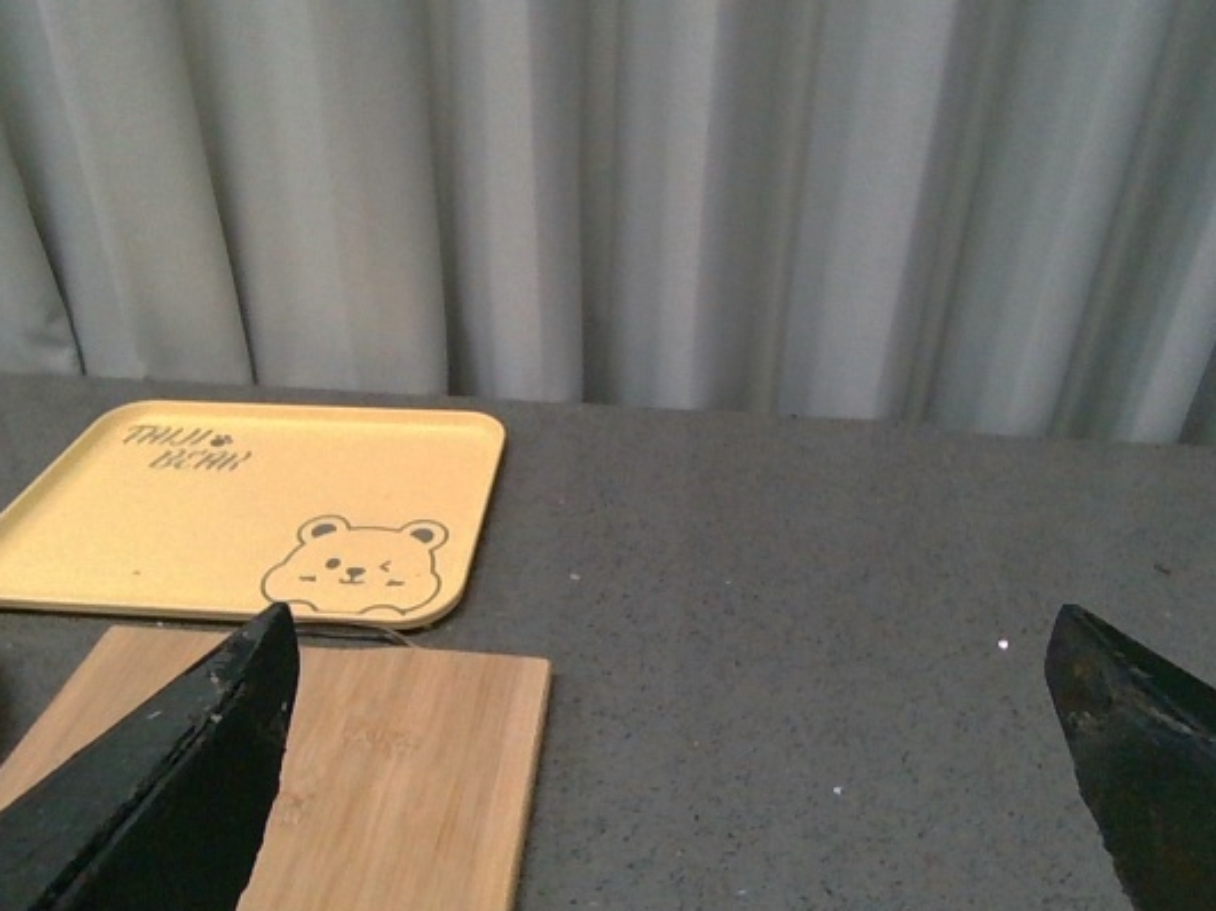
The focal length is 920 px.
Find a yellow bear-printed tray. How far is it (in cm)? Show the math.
Location: (188, 509)
Endpoints: (18, 498), (482, 522)
Apparent size = √((482 − 18)² + (522 − 498)²) = 465 px
Real size ≈ 31.2 cm
Depth = focal length × real size ÷ apparent size = 920 × 31.2 ÷ 465 = 61.7 cm
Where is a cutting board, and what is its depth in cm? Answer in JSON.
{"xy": [397, 829], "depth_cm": 37.4}
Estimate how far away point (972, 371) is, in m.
0.725
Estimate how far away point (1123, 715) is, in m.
0.086
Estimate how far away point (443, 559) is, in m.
0.559
